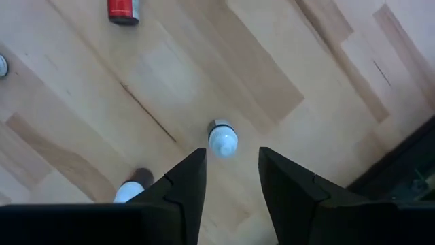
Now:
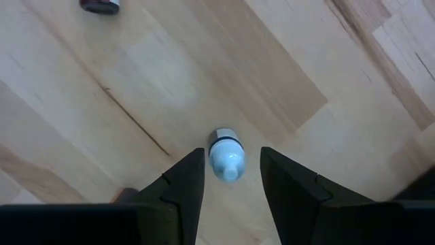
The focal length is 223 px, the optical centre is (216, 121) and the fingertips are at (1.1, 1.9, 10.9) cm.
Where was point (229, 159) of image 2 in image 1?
[225, 139]
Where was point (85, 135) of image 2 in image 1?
[107, 124]
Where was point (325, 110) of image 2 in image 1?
[302, 106]
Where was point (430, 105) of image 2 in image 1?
[386, 103]
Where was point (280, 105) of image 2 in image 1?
[266, 102]
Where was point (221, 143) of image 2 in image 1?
[218, 129]
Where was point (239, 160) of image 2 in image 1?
[233, 141]
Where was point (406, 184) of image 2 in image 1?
[367, 167]
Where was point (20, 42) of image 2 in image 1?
[56, 47]
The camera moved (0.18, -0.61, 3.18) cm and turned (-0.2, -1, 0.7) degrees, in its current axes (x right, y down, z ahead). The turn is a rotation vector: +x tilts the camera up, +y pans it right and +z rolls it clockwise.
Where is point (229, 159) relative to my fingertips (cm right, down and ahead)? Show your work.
Same point in image 1: (225, 139)
Lens distortion: small
Corrected for the turn = (225, 139) rotated by (0.2, 1, -0.7) degrees = (229, 138)
Disparity in y = 138 - 159 = -21 px
Pixels from centre = 138 - 121 = 17 px
Depth = (focal length × move down - pixels from centre × move ahead) / disparity = (223 × (-0.61) - 17 × 3.18) / (-21) = (-136.03 - 54.06) / (-21) = -190.09 / (-21) = 9.1 cm
Right of the camera = (x - centre x) × depth / focal length = (229 - 216) × 9.1 / 223 = 0.5 cm
Down from the camera = (y - centre y) × depth / focal length = (159 - 121) × 9.1 / 223 = 1.6 cm
Offset = (right, down, depth) - fingertips = (0.5, 1.6, 9.1) - (1.1, 1.9, 10.9) = (-0.6, -0.3, -1.8) cm
Would the fingertips close on that exact spot? yes
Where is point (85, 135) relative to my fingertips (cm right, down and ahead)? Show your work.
Same point in image 1: (107, 124)
Lens distortion: small
Corrected for the turn = (107, 124) rotated by (0.2, 1, -0.7) degrees = (112, 124)
Disparity in x = 112 - 85 = 27 px
Pixels from centre = 112 - 216 = -104 px
Depth = (focal length × move right - pixels from centre × move ahead) / disparity = (223 × 0.18 - (-104) × 3.18) / 27 = (40.14 - (-330.72)) / 27 = 370.86 / 27 = 13.7 cm
Right of the camera = (x - centre x) × depth / focal length = (85 - 216) × 13.7 / 223 = -8.0 cm
Down from the camera = (y - centre y) × depth / focal length = (135 - 121) × 13.7 / 223 = 0.9 cm
Offset = (right, down, depth) - fingertips = (-8.0, 0.9, 13.7) - (1.1, 1.9, 10.9) = (-9.1, -1.0, 2.8) cm
Would the fingertips close on that exact spot? no
